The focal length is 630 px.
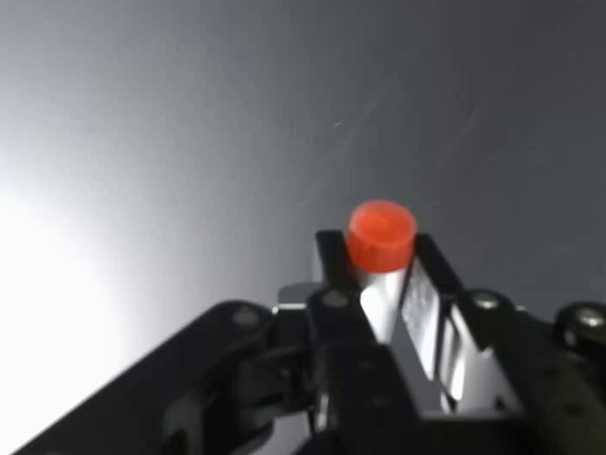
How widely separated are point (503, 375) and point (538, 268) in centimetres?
35.7

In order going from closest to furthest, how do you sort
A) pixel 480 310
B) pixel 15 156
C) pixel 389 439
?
pixel 389 439 → pixel 480 310 → pixel 15 156

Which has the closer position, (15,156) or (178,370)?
(178,370)

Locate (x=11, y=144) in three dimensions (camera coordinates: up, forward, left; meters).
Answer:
(0.048, 0.351, 0.168)

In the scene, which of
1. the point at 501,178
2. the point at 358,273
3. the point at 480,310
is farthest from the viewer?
the point at 501,178

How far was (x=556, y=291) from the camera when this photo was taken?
1.450ft

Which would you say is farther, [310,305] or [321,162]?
[321,162]

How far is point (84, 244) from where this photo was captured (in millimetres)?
381

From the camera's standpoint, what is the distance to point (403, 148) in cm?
38.8

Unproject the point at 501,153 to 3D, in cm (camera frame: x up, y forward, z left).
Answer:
(4.6, 39.7, -12.3)

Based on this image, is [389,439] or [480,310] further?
[480,310]

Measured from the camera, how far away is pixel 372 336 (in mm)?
114

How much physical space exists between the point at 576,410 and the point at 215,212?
31.0 centimetres

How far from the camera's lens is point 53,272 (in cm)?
38.4

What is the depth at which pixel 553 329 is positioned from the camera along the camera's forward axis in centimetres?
12.5

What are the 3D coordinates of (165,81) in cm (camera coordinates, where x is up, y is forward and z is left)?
(8.3, 35.1, 7.9)

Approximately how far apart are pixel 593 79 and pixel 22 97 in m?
0.34

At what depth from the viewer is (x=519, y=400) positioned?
9.4 centimetres

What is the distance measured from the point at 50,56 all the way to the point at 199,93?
8.4 cm

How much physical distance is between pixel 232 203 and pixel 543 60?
205 millimetres

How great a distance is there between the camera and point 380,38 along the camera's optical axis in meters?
0.36

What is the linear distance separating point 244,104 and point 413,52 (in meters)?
0.10

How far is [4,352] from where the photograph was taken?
40.0 cm
